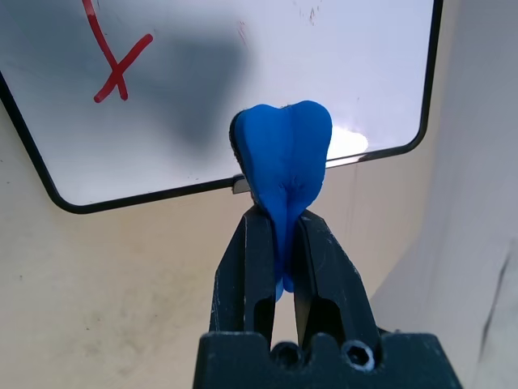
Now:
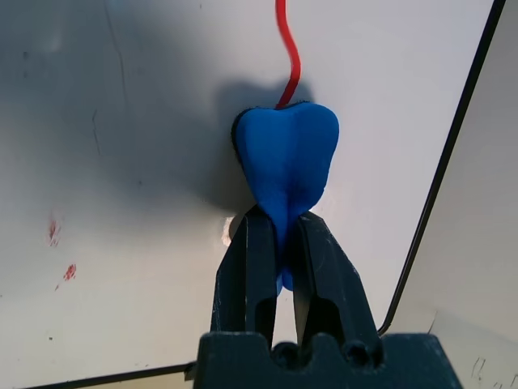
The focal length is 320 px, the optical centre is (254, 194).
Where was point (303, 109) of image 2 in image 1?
moved
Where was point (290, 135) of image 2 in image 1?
moved
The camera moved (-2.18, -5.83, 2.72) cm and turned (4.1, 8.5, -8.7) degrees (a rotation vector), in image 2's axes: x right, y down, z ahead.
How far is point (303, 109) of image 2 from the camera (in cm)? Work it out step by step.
Match in image 1: it moved, so can't triangulate
Depth ≈ 10.7 cm
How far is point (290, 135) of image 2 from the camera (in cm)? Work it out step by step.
Match in image 1: it moved, so can't triangulate
Depth ≈ 10.8 cm
